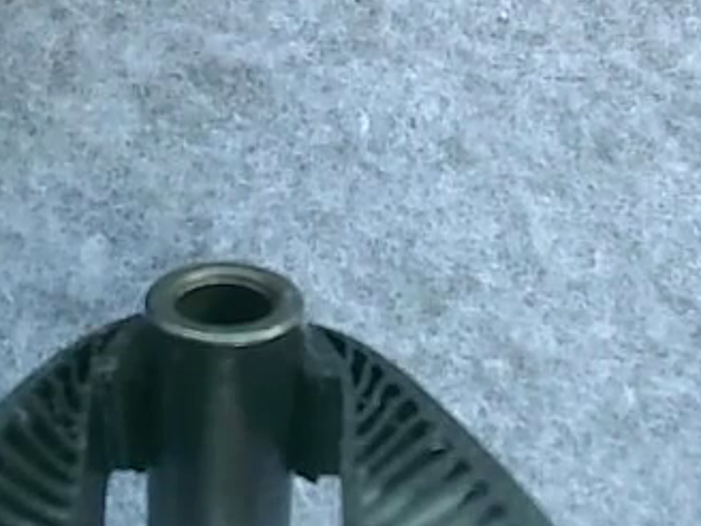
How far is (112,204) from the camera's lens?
0.502 feet

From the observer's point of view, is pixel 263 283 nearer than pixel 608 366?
Yes

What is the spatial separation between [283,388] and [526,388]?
55mm

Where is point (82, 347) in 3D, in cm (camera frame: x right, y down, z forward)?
(-3.1, 1.0, 11.5)

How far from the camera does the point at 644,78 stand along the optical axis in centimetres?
16.9

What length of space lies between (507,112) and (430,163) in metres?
0.02

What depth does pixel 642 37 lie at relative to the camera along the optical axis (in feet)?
0.56

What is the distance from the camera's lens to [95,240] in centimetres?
15.1

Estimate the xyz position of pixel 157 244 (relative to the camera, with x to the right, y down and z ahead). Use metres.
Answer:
(-0.030, -0.003, 0.152)

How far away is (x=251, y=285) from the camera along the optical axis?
11.8 centimetres

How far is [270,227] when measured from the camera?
0.15m

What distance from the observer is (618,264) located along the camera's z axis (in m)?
0.16

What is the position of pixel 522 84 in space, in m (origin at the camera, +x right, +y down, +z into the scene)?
(0.029, -0.030, 0.166)

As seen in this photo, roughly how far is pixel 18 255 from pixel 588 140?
95 mm

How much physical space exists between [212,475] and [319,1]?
0.285 feet

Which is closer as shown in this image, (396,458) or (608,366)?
(396,458)

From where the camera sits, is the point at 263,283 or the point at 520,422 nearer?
the point at 263,283

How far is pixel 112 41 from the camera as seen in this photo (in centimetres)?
15.9

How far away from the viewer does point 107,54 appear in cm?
15.8

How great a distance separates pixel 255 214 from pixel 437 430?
2.42 inches

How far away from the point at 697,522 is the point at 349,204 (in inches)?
2.77
